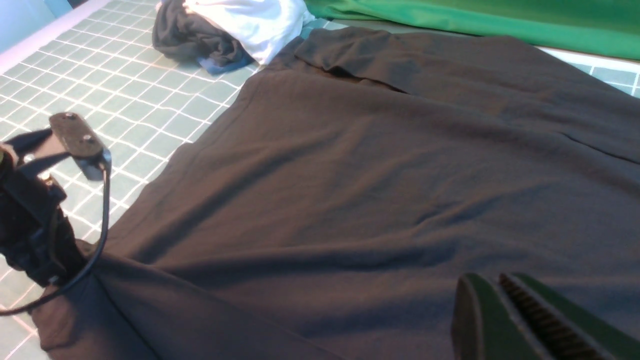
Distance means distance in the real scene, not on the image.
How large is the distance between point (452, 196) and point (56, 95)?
65.9 cm

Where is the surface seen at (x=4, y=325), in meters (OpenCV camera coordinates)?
(-0.332, 0.141, 0.462)

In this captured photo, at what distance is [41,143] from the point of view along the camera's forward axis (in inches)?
15.10

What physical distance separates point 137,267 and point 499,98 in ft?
1.449

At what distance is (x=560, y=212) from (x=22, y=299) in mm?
556

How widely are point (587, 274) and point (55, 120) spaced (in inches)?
18.97

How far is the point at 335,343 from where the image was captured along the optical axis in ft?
1.265

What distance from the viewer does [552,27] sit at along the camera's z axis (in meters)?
0.596

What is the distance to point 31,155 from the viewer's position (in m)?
0.388

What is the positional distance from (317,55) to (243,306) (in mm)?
406

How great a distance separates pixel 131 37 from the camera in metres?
0.836

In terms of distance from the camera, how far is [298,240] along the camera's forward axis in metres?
0.467

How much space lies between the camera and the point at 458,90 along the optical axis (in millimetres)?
559

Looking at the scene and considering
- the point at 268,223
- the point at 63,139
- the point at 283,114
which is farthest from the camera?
the point at 283,114

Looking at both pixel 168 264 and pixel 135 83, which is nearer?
pixel 168 264

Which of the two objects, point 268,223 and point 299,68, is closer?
point 268,223

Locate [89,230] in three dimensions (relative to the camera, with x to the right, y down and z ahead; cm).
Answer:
(-27.9, 4.9, 53.1)

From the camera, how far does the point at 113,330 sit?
1.406ft

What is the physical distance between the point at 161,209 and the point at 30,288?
0.157 metres

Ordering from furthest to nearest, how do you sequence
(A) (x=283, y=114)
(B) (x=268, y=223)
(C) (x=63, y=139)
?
(A) (x=283, y=114), (B) (x=268, y=223), (C) (x=63, y=139)

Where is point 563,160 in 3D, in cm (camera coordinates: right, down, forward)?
(24.3, -2.9, 47.4)

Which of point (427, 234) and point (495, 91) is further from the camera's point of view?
point (495, 91)

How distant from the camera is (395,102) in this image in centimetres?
56.4
